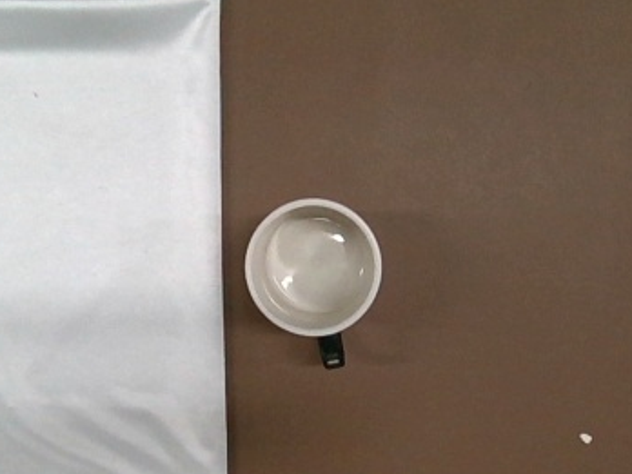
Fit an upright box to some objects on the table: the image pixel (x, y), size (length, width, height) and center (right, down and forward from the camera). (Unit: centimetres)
1. white mug: [313, 267], [11.4, 10.2, 5.5], [0.2, 2.8, 54.7] cm

